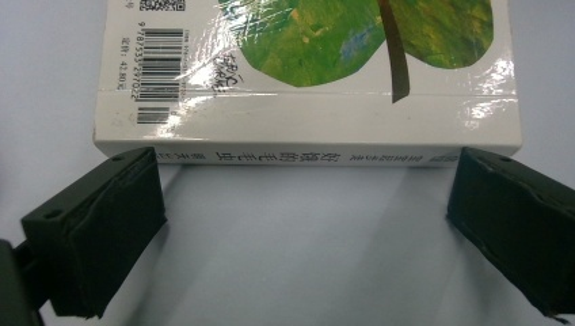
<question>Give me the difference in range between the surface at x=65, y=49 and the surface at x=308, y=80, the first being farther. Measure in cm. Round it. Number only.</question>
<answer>3</answer>
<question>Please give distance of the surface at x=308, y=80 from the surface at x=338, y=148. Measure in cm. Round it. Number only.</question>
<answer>2</answer>
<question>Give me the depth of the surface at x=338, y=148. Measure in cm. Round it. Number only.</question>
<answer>9</answer>
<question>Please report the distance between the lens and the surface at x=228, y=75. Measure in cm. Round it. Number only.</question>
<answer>9</answer>
